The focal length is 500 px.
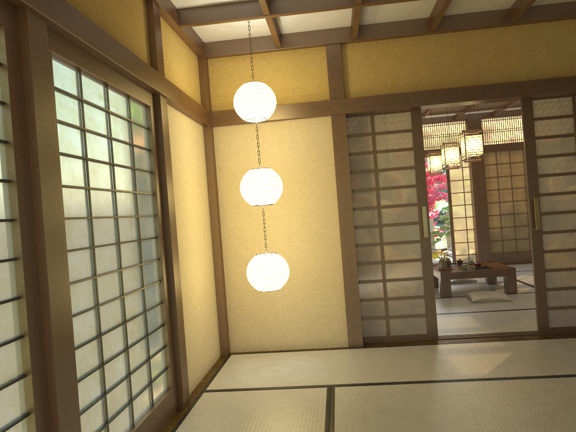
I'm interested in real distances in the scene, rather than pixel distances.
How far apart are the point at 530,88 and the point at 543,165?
739mm

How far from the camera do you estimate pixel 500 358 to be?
410 centimetres

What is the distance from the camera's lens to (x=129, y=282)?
2.93 m

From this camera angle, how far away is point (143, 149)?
332cm

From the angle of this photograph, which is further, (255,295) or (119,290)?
(255,295)

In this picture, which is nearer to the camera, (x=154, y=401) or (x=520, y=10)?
(x=154, y=401)

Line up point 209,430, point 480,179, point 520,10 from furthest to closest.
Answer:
point 480,179
point 520,10
point 209,430

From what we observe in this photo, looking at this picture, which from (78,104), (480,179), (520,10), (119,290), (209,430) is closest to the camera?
(78,104)

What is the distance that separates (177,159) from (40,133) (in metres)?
1.93

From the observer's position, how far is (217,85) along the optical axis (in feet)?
16.1

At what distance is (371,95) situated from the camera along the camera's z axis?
469 centimetres

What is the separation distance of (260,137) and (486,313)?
3278 mm

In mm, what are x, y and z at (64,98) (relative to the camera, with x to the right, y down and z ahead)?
(-1063, -560, 2371)

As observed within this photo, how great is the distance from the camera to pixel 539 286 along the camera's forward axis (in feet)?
15.6

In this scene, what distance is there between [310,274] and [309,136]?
1.33m

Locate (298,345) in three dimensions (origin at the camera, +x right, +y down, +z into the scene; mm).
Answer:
(107, 1255, 4851)

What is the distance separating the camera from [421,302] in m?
4.86

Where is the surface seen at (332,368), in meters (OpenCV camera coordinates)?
(0.37, 1.27, 4.17)

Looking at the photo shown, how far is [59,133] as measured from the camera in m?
2.30

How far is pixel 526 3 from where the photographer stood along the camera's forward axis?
4.17 m

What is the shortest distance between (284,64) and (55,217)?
3.25 m

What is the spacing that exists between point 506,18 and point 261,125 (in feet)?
8.05
